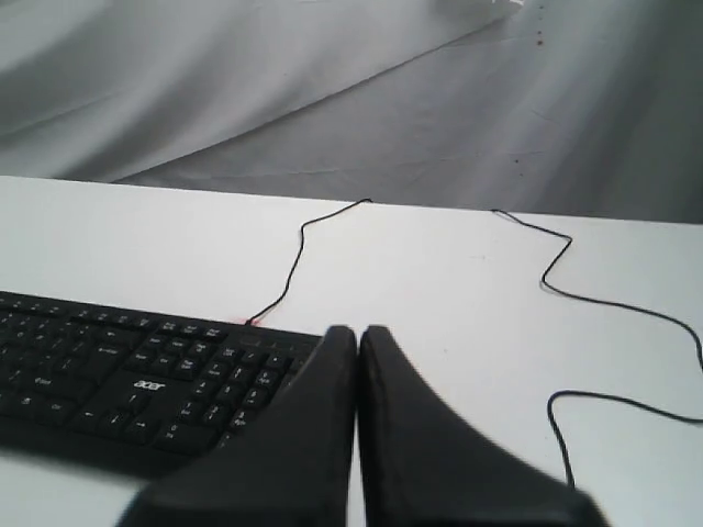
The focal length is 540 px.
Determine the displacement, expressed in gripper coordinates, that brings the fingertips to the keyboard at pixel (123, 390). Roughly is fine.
The hand-frame displacement from the fingertips to the keyboard at pixel (123, 390) is 16 cm left, 15 cm down and 22 cm forward.
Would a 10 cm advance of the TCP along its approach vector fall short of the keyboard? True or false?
True.
